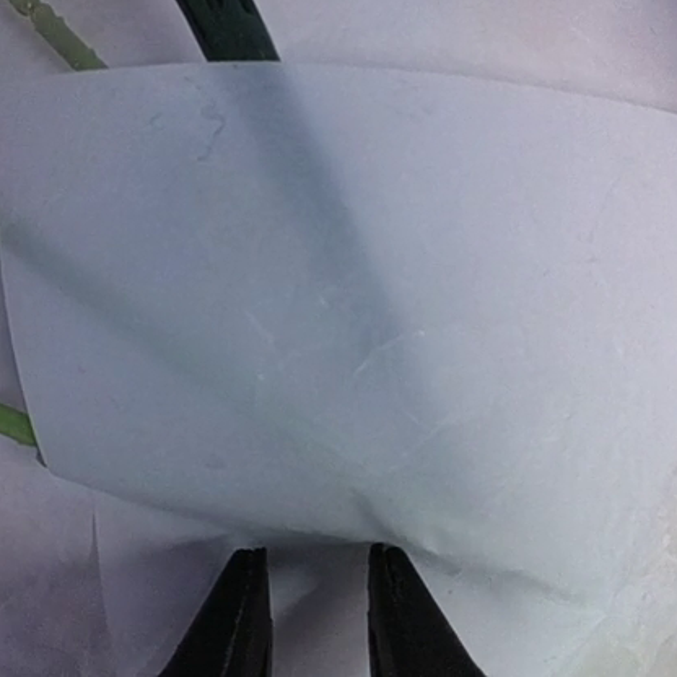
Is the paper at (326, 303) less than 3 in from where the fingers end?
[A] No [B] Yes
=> B
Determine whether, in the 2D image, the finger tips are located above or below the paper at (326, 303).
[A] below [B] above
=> A
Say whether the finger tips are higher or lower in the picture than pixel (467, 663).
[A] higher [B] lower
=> A
